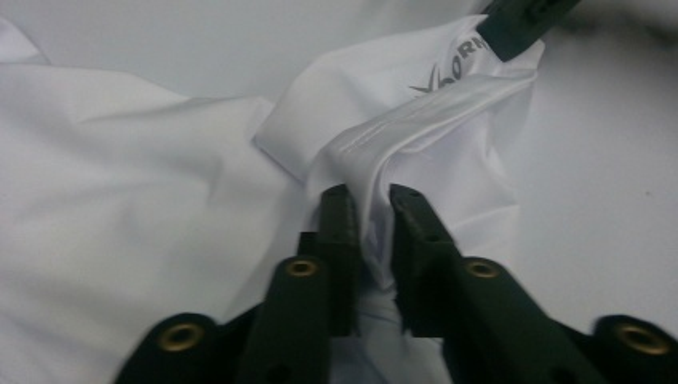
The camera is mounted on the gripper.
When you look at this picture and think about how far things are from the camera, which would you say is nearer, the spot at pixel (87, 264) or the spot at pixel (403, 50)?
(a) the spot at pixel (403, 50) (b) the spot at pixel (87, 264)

b

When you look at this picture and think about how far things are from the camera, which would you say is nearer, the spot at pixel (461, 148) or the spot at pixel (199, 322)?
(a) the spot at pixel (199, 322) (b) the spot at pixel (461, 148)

a

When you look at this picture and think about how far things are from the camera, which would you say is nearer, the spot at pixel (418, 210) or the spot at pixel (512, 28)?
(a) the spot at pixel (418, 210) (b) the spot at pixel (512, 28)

a

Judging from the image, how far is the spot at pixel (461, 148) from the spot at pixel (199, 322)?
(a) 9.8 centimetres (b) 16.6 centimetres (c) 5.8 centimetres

a

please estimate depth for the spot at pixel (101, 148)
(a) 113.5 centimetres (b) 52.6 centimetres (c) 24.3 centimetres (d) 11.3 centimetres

d

